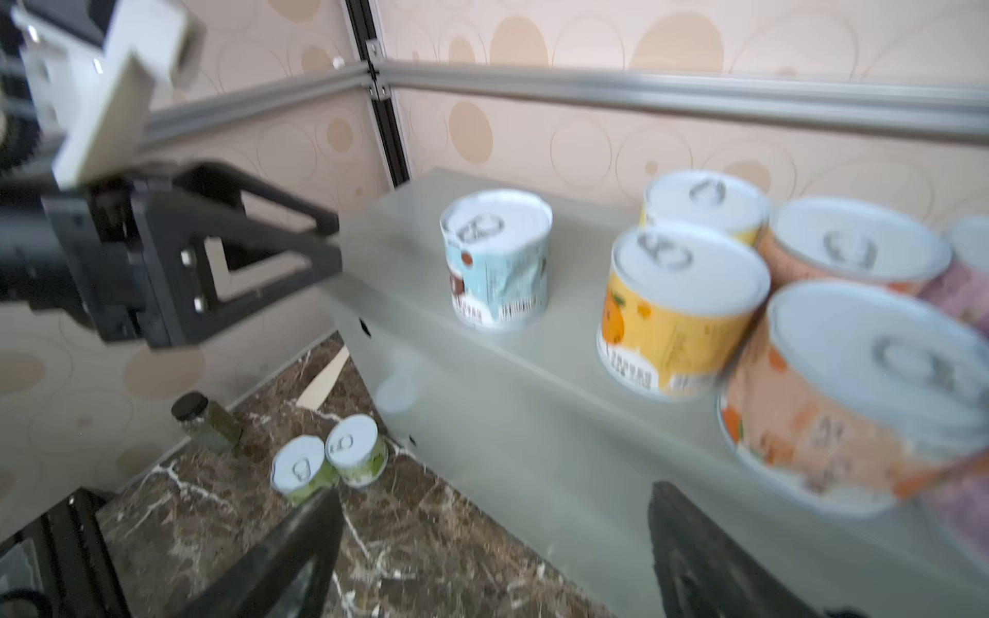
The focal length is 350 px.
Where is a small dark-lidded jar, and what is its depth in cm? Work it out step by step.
Position in the image: (206, 423)
Opposite edges: (177, 400), (237, 446)
Apparent size = √((237 − 177)² + (446 − 400)²) = 76 px
True size ≈ 11.3 cm
Depth = focal length × true size / apparent size = 350 × 11.3 / 76 = 52.0 cm
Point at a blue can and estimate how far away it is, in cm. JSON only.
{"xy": [497, 261], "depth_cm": 20.8}
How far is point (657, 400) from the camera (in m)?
0.195
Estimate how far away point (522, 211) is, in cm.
23.8
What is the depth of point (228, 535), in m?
0.489
